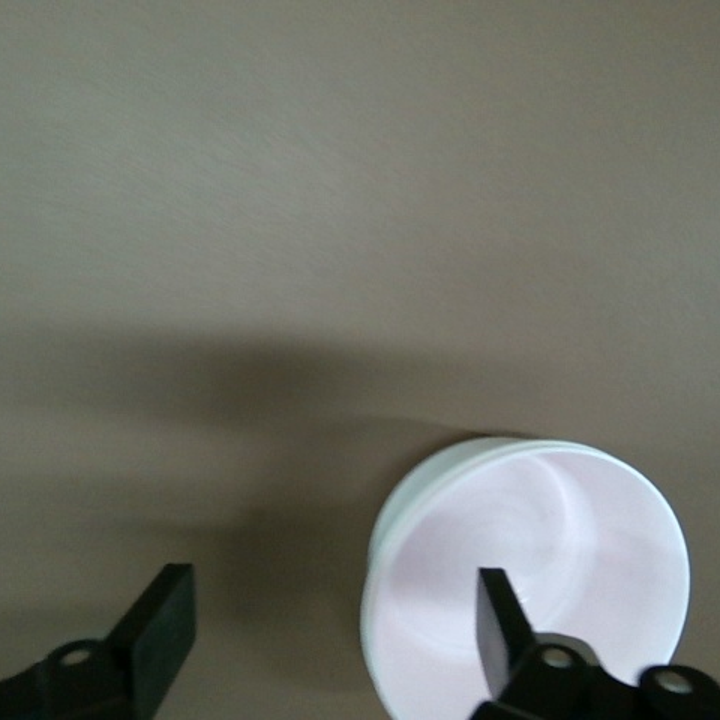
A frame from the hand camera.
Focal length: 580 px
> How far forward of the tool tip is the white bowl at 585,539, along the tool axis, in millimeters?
64 mm
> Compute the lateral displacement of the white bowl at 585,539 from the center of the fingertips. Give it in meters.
0.095 m right
